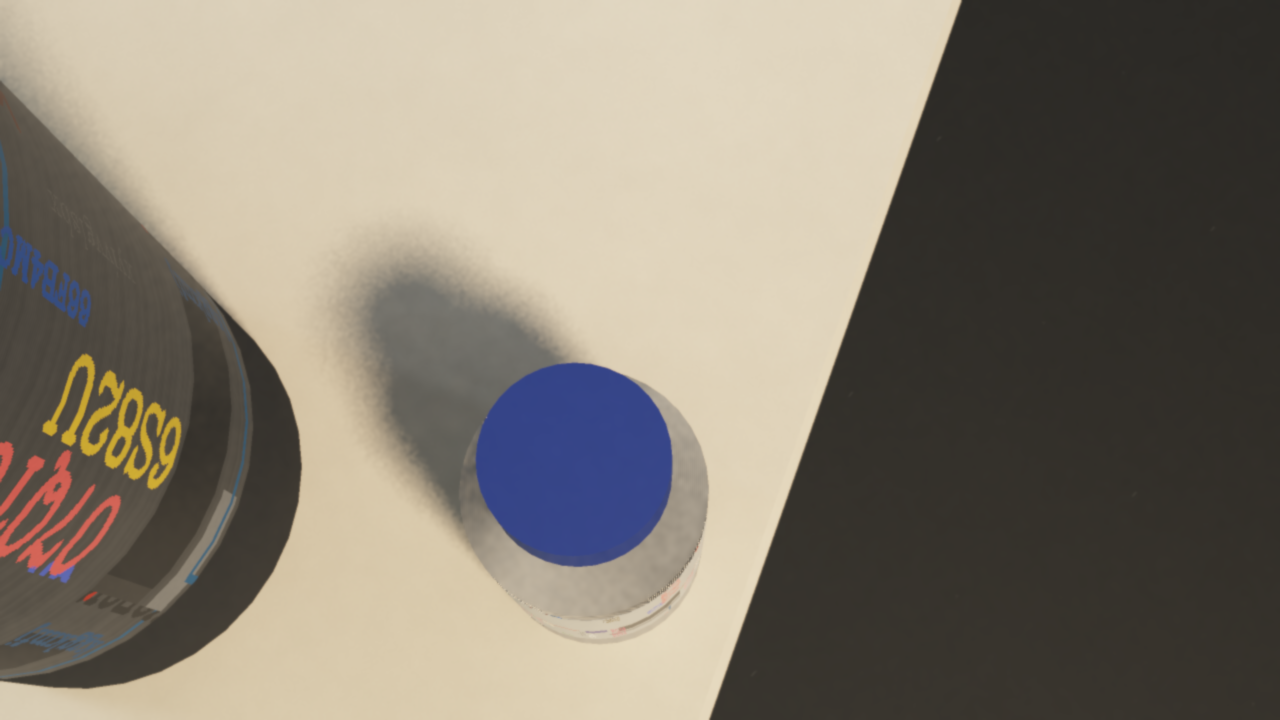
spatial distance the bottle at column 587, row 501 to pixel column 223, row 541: 3 inches
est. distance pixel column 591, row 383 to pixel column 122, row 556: 3 inches
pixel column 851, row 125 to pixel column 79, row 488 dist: 8 inches
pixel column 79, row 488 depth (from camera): 9 inches
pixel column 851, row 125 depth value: 14 inches
